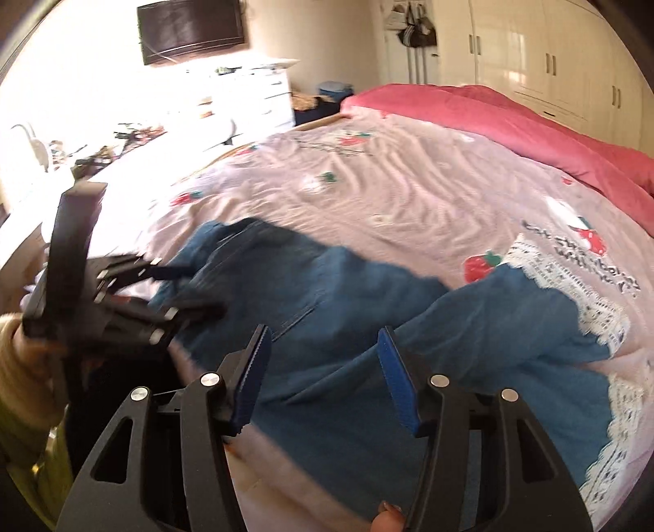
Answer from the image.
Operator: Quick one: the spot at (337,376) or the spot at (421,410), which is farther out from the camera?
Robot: The spot at (337,376) is further away.
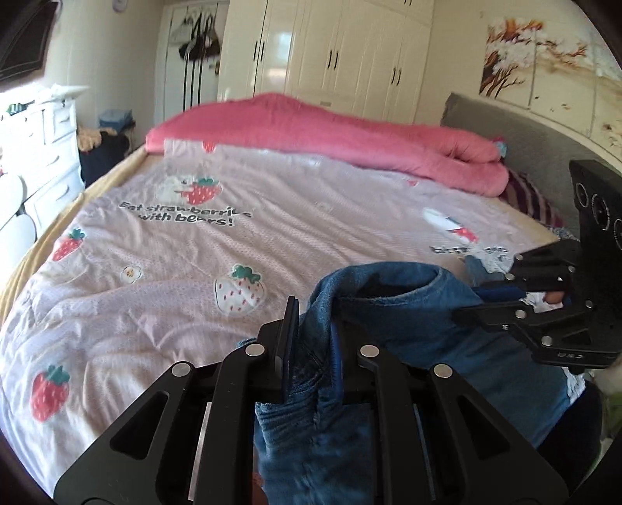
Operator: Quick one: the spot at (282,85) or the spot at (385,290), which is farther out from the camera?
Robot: The spot at (282,85) is further away.
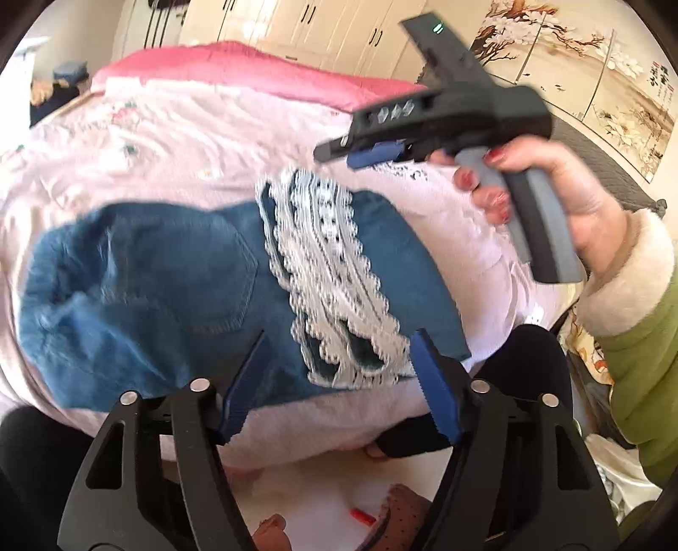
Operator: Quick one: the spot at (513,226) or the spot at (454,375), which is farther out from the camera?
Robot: The spot at (513,226) is further away.
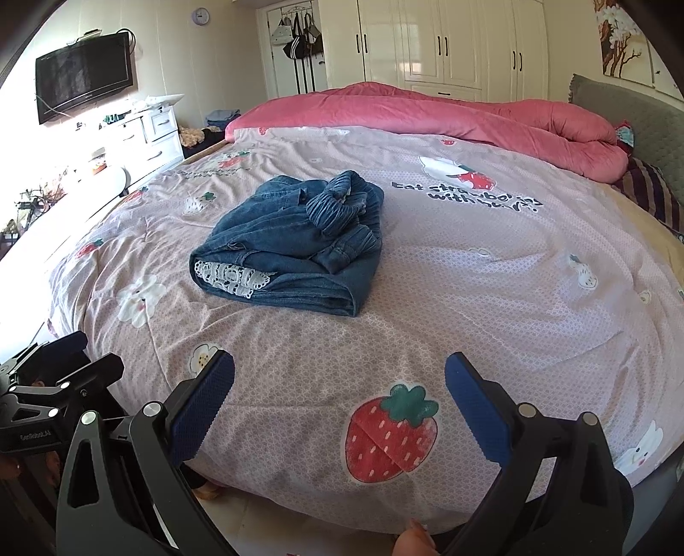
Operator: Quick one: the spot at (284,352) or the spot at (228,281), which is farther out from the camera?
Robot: The spot at (228,281) is further away.
